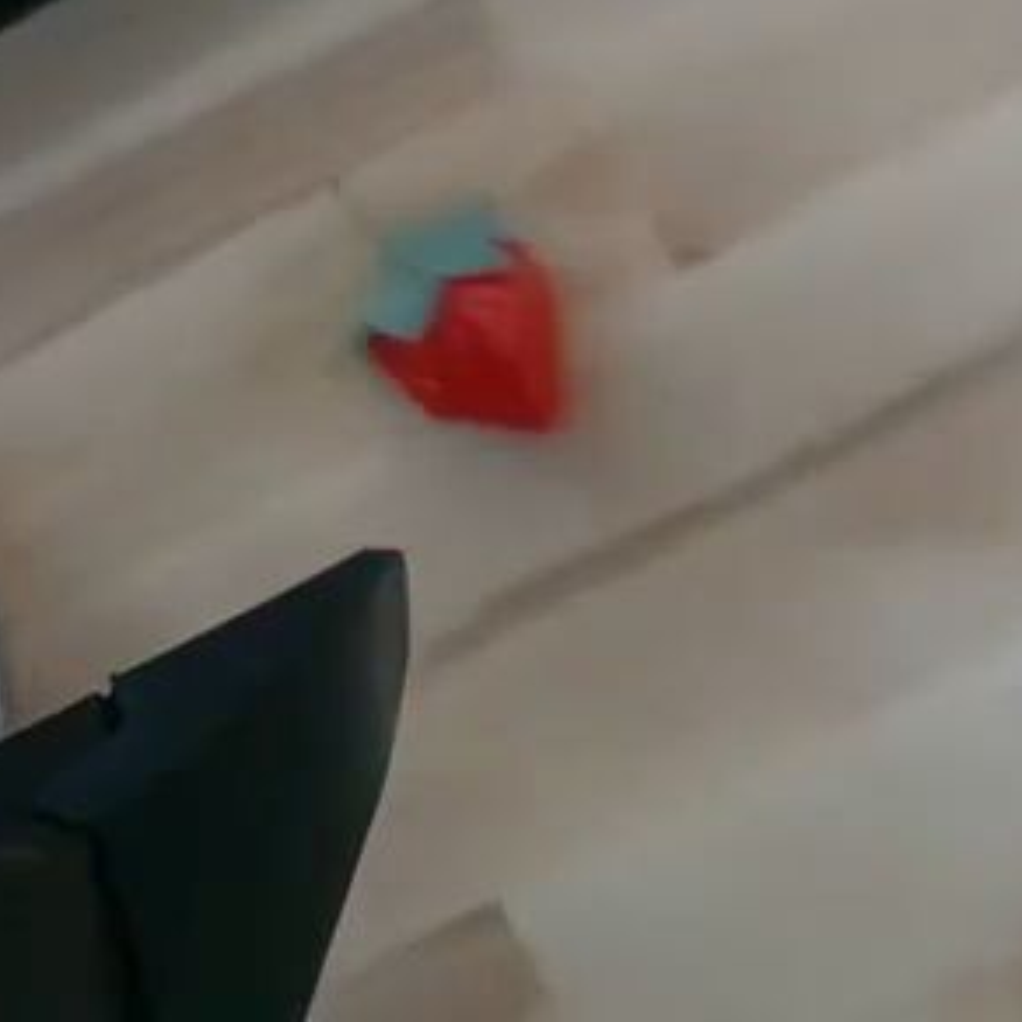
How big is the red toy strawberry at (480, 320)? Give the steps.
Actual span ~ 3.1 cm
Edges: (362, 320), (558, 320)
Apparent span = 558 - 362 = 196 px
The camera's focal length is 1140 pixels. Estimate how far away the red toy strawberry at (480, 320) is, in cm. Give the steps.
Distance from the camera = focal length * actual span / apparent span = 1140 * 3.1 / 196 = 18.0 cm
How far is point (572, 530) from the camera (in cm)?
20.7
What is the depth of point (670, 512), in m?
0.207
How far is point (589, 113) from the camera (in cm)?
20.2
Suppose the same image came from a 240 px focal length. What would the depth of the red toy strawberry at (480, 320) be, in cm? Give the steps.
Distance from the camera = focal length * actual span / apparent span = 240 * 3.1 / 196 = 3.8 cm
